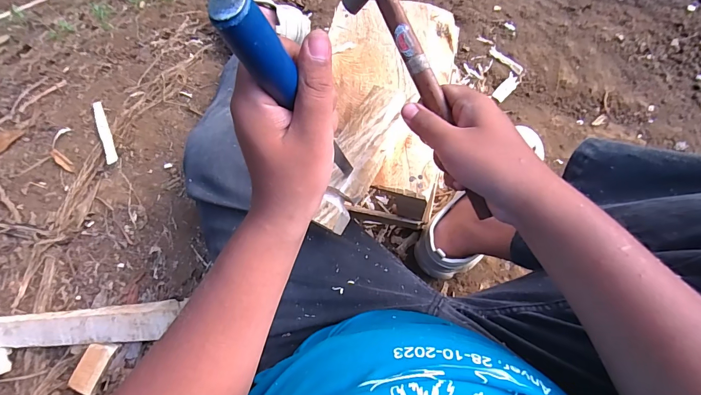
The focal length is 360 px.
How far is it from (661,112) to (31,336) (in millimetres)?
1211

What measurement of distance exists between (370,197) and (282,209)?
0.409 meters

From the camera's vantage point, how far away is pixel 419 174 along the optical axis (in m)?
0.412

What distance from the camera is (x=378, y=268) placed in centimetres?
43.4

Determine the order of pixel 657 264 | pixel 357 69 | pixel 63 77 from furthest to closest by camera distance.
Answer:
pixel 63 77, pixel 357 69, pixel 657 264

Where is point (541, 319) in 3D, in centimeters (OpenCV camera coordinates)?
(18.3, 11.7, 34.0)

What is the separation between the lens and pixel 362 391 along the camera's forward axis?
9.16 inches

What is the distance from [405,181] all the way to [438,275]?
22.3 centimetres

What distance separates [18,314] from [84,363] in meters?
0.201

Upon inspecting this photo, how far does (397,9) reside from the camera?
32.1 cm

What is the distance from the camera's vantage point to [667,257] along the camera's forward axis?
0.950 feet

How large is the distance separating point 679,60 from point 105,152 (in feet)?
3.830

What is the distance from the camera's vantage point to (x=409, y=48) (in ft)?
1.047

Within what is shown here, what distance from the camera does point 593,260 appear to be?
0.768 feet

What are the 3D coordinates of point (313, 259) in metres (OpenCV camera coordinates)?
(-0.045, 0.076, 0.434)

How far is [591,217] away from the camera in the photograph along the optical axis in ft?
0.771

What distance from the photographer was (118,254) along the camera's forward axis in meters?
0.675

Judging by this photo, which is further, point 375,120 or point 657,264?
point 375,120

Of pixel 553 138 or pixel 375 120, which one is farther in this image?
pixel 553 138

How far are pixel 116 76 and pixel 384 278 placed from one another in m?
0.829

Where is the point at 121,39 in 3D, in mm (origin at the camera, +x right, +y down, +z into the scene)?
(-625, -432, 970)

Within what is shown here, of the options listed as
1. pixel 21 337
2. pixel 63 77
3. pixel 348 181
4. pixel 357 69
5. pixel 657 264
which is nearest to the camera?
pixel 657 264

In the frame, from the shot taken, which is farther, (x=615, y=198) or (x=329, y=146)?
(x=615, y=198)
